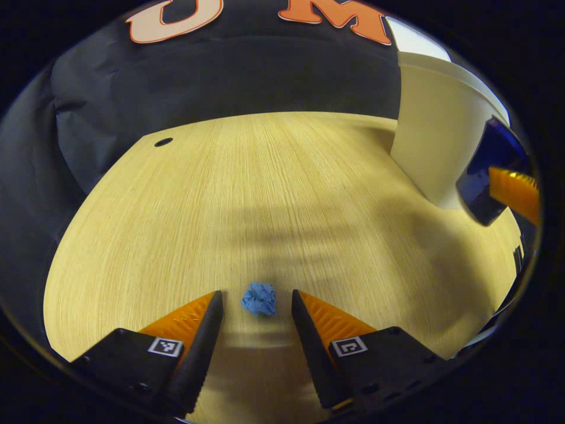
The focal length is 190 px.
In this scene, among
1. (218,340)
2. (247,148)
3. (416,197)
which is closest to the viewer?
(218,340)

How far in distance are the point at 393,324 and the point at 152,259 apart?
239 mm

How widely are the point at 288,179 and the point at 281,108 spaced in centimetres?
38.6

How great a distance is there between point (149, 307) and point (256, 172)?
22.5cm

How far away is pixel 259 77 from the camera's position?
386 millimetres

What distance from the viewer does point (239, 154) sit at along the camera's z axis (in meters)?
0.295

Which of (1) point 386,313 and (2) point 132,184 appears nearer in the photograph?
(1) point 386,313

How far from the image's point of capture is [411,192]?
9.14 inches

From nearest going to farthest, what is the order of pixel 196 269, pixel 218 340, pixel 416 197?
pixel 218 340 < pixel 196 269 < pixel 416 197

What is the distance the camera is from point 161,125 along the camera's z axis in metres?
0.420

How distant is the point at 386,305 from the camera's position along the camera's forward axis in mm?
126

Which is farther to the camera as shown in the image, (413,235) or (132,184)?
(132,184)

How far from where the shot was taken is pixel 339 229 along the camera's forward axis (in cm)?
18.5

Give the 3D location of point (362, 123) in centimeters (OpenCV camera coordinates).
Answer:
(23.3, -27.4, 44.1)

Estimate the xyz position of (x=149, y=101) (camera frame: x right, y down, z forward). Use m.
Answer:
(-0.356, -0.365, 0.345)

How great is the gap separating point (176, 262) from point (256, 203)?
4.44 inches

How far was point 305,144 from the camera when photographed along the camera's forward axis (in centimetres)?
31.9

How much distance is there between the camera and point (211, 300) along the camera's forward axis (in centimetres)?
11.2

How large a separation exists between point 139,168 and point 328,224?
0.359 meters

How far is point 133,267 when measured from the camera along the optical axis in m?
0.142

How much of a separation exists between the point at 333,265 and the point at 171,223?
17.8 centimetres

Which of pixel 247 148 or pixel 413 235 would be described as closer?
pixel 413 235

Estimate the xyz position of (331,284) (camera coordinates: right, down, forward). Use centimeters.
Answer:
(4.3, 6.8, 14.4)
